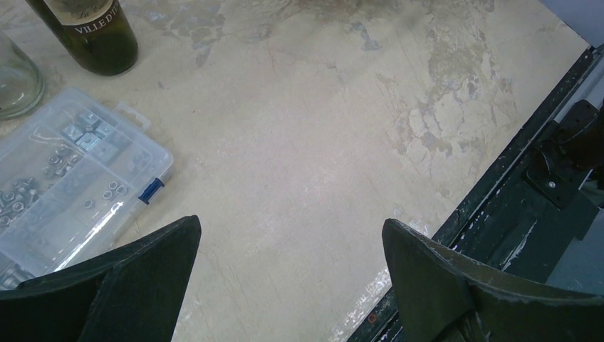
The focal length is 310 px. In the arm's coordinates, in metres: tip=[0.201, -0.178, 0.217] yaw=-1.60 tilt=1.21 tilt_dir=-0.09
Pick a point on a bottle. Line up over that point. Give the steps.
Bottle: pixel (89, 25)
Where the gripper would land: (270, 260)
Error right in the image ≈ -0.193 m
Error up in the image ≈ 0.212 m
Image right, in the arm's axes = (cos(yaw), sin(yaw)) = (cos(-1.60), sin(-1.60)) = (-0.029, -1.000)
Image up, in the arm's axes = (-sin(yaw), cos(yaw)) = (1.000, -0.029)
Move = error right * image right + error up * image up = -0.193 * (-0.029, -1.000) + 0.212 * (1.000, -0.029) = (0.218, 0.187) m
Target = tip + move = (0.201, -0.178) + (0.218, 0.187) = (0.419, 0.009) m
Distance to move = sqrt(0.218^2 + 0.187^2) = 0.287 m
Lined up to begin with (within 0.02 m)? 0.287 >= 0.02, so no
